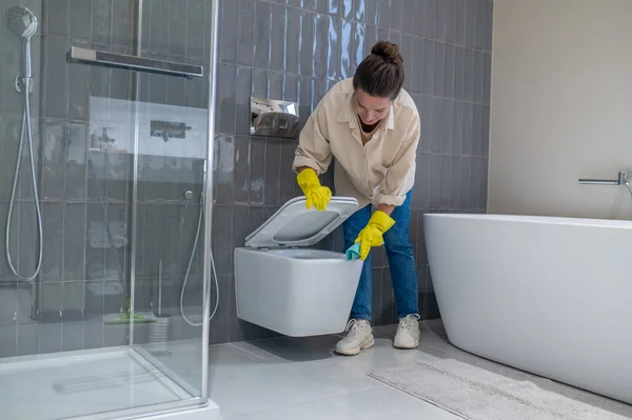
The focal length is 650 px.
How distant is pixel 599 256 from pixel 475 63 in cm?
197

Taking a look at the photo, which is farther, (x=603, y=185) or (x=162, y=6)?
(x=603, y=185)

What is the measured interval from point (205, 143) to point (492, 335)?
1524 mm

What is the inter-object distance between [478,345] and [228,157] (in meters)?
1.43

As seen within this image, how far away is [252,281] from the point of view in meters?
2.92

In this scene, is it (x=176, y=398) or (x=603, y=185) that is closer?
(x=176, y=398)

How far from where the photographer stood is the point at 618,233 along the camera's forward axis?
7.42 feet

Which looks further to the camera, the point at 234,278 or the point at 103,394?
the point at 234,278

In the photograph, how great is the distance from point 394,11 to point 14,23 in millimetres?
2215

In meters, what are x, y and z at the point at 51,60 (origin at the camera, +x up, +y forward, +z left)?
(0.45, 1.97, 0.80)

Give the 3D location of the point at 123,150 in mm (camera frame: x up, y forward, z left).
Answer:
(198, 2143, 634)

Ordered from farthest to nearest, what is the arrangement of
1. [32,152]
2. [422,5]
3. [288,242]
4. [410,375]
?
1. [422,5]
2. [288,242]
3. [410,375]
4. [32,152]

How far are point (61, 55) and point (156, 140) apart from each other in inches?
15.2

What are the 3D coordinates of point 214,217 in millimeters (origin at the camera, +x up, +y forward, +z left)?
(-34, 2996, 469)

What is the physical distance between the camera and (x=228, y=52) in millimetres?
3012

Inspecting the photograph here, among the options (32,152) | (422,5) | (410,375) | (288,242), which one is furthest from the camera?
(422,5)

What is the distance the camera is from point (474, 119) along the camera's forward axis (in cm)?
399

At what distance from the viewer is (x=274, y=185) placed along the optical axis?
317cm

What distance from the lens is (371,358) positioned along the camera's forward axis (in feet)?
9.57

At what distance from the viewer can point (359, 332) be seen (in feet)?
9.95

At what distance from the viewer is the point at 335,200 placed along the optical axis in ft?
9.16

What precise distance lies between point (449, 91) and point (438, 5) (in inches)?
19.5

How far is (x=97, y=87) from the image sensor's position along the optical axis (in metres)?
2.08
